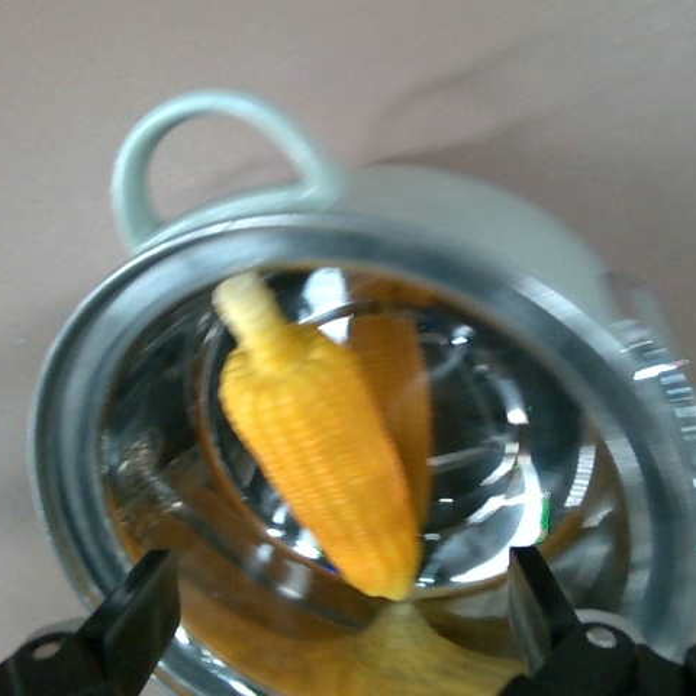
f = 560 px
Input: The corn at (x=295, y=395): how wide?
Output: 5.1 cm
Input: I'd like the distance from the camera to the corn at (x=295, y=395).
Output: 20.4 cm
